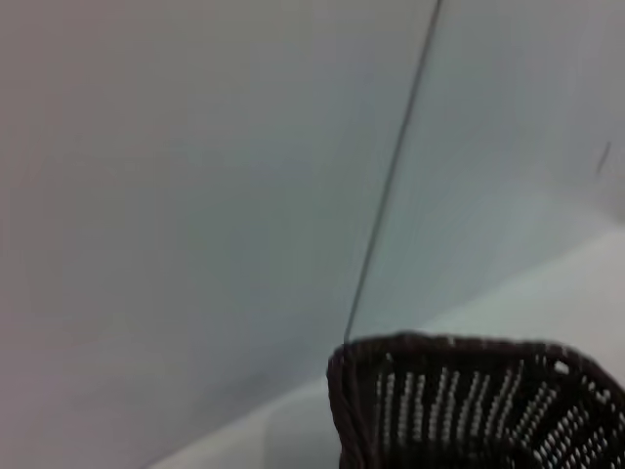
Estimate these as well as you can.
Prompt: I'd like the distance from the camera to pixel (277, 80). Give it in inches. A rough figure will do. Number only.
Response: 14

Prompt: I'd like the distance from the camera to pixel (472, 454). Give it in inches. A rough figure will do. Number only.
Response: 21

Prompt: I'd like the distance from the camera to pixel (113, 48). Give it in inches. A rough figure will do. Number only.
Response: 11

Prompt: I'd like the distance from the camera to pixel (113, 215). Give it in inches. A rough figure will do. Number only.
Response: 13

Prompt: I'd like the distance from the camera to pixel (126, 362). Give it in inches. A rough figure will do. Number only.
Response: 15

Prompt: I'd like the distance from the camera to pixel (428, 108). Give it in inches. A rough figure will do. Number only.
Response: 18

